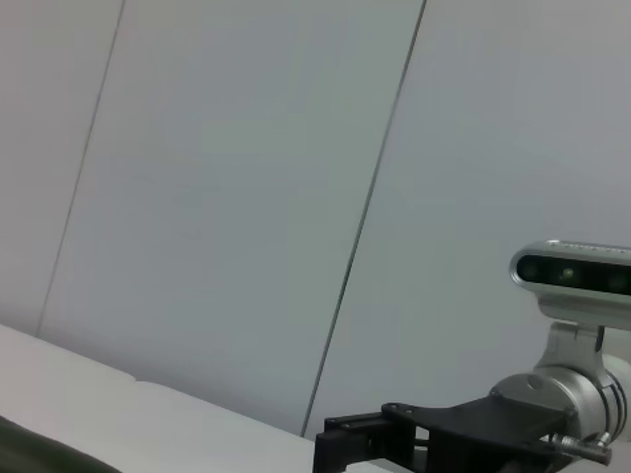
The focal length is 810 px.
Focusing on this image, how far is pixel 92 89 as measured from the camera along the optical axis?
104.7cm

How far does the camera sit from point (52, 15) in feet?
3.522

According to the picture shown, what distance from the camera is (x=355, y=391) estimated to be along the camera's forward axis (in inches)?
36.07

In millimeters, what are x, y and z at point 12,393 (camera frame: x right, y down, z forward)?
(-285, 148, 749)

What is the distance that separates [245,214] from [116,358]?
0.247 m

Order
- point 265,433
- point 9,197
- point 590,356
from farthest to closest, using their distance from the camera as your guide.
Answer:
point 9,197
point 265,433
point 590,356

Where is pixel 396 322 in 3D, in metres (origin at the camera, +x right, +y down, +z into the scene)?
(0.091, 0.097, 0.911)

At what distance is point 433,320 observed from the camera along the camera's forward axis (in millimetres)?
899

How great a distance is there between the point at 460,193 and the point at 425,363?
0.192 m

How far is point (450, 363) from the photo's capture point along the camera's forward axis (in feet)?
2.918

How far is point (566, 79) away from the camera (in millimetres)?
884

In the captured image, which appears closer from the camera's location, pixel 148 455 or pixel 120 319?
pixel 148 455

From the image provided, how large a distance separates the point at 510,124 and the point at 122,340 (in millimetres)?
530

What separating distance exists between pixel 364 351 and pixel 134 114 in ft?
1.373

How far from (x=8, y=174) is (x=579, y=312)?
2.634 feet

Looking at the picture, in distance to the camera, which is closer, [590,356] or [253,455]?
[590,356]

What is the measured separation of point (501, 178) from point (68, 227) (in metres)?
0.545

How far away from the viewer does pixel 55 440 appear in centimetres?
65.5

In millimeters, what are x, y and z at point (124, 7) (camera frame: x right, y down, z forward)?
(-246, -294, 1046)

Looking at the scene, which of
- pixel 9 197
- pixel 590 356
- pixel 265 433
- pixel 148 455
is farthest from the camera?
pixel 9 197

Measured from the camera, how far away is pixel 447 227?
0.905m

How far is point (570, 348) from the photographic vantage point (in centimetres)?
55.0

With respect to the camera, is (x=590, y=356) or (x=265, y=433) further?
(x=265, y=433)
